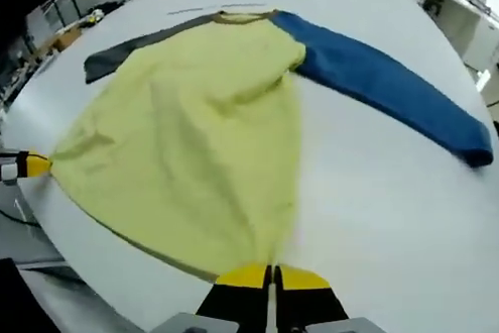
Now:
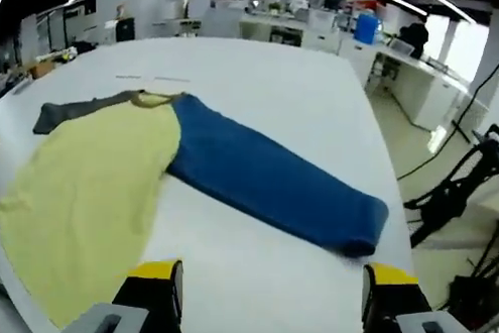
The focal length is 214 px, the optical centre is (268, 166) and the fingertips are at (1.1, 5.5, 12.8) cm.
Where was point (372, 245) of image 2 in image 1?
[491, 156]
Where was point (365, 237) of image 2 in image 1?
[486, 148]
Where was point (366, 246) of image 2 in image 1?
[487, 157]
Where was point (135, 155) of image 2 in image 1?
[247, 62]
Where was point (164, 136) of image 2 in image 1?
[277, 44]
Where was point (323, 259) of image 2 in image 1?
[458, 165]
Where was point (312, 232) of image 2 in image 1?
[444, 138]
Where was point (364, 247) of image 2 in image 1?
[485, 157]
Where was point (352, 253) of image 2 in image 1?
[474, 162]
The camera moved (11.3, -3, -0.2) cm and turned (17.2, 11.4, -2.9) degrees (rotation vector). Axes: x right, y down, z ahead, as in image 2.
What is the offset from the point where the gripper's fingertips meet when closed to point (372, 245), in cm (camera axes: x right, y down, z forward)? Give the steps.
Match in image 1: (491, 156)
Lens distortion: too large to triangulate
Depth ≈ 18.1 cm
Right of the camera ≈ 10.2 cm
Down from the camera ≈ 7.7 cm
From the fingertips = (right, down, depth) − fingertips = (10.2, 7.7, 18.1) − (1.1, 5.5, 12.8) = (9.1, 2.2, 5.3) cm
Between the fingers? no
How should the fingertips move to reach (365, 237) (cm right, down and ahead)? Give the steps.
Match in image 1: (486, 148)
Lens distortion: too large to triangulate
Depth ≈ 19.0 cm
Right of the camera ≈ 9.7 cm
Down from the camera ≈ 7.1 cm
From the fingertips = (right, down, depth) − fingertips = (9.7, 7.1, 19.0) − (1.1, 5.5, 12.8) = (8.6, 1.6, 6.2) cm
Between the fingers? no
